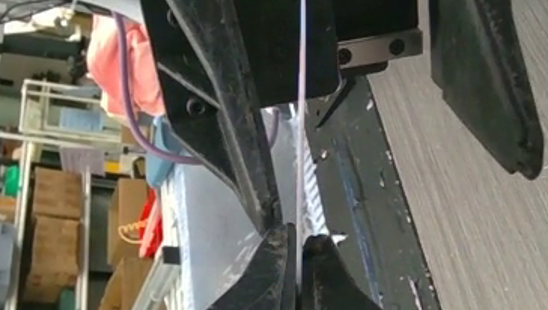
Nearer to camera: the surface at [505, 20], or the surface at [66, 188]?
(a) the surface at [505, 20] (b) the surface at [66, 188]
Answer: a
Nearer to camera: the surface at [468, 289], or the surface at [53, 307]?
(a) the surface at [468, 289] (b) the surface at [53, 307]
Answer: a
Nearer to camera: the surface at [381, 91], or the surface at [514, 103]?
(a) the surface at [514, 103] (b) the surface at [381, 91]
Answer: a
Estimate depth: the surface at [337, 190].
(a) 0.268 m (b) 0.129 m (c) 0.062 m (d) 0.554 m
Answer: d
What distance separates the surface at [505, 20] from the surface at [514, 103]?
(a) 0.012 m (b) 0.024 m (c) 0.006 m
Answer: b
Quick check: how far is the surface at [53, 307] from the surface at [66, 188]?
(a) 0.812 m (b) 0.439 m
Answer: a
